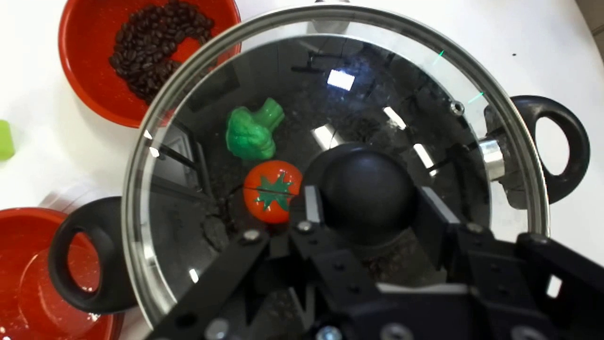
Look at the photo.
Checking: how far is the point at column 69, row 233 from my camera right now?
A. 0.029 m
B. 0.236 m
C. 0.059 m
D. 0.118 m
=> B
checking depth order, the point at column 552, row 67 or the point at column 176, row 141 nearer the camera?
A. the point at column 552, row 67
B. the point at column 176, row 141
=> B
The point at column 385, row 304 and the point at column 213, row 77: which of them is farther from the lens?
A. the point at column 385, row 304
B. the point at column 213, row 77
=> B
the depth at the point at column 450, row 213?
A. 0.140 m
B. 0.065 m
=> A
